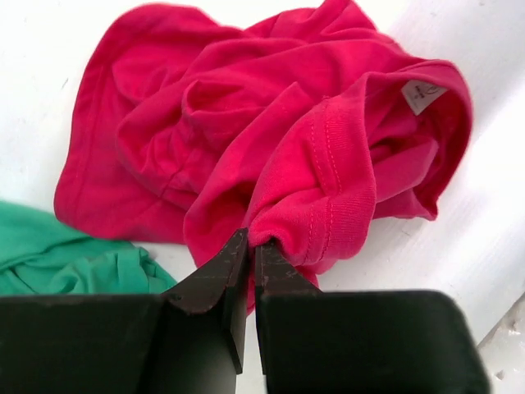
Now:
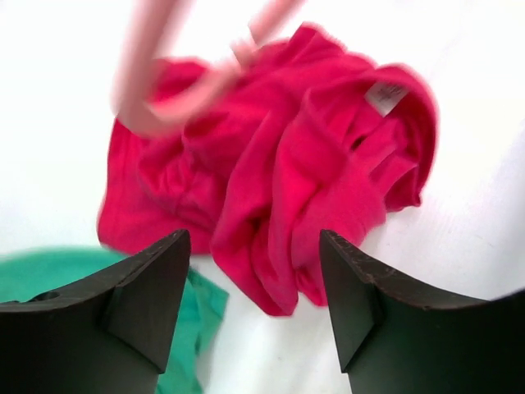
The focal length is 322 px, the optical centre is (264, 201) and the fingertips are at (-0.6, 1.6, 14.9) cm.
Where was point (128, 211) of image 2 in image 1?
[96, 184]
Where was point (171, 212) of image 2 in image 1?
[155, 193]
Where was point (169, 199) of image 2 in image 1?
[156, 178]
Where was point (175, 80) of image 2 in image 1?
[172, 33]
